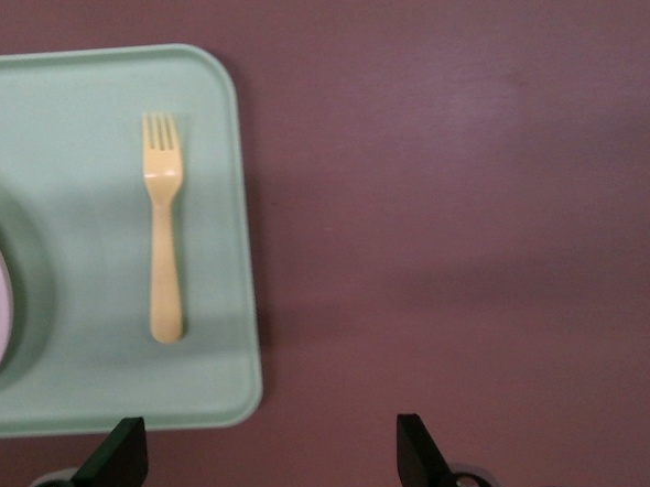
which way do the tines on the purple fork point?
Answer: The fork is actually pale yellow-orange, and its tines point toward the top of the image.
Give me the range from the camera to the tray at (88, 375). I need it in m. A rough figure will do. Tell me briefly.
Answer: It's 0.32 m away.
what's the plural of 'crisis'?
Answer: The plural of 'crisis' is 'crises'.
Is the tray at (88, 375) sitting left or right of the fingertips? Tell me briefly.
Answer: Left.
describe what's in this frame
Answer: A pale green tray with a yellow-orange fork and the edge of a pinkish round item sits on a maroon surface, with two black gripper fingers at the bottom.
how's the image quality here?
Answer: It's a bit soft and dim, with a faint glare patch on the surface at upper right.
